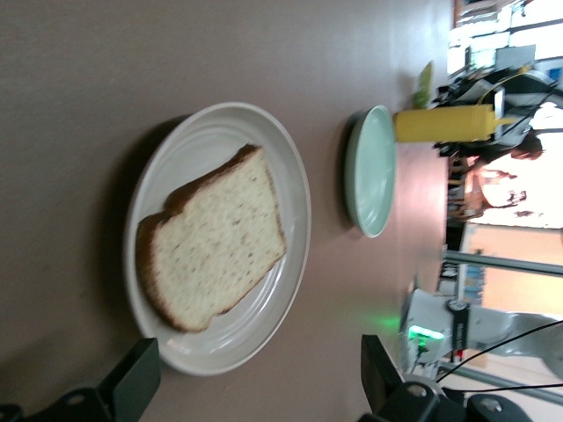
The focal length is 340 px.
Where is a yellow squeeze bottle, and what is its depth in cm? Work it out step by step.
Location: (462, 123)
Opposite edges: (453, 106), (455, 142)
Apparent span = √((455 − 453)² + (142 − 106)²) = 36 px
True span ≈ 6.4 cm
Depth = focal length × true span ÷ apparent span = 340 × 6.4 ÷ 36 = 60.4 cm
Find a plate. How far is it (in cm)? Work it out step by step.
Location: (208, 138)
Opposite edges: (217, 105), (217, 374)
Apparent span = 374 − 105 = 269 px
True span ≈ 18.7 cm
Depth = focal length × true span ÷ apparent span = 340 × 18.7 ÷ 269 = 23.6 cm
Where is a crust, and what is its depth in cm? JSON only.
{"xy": [179, 198], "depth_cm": 21.8}
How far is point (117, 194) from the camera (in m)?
0.195
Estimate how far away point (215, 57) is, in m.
0.254
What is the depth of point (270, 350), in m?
0.348
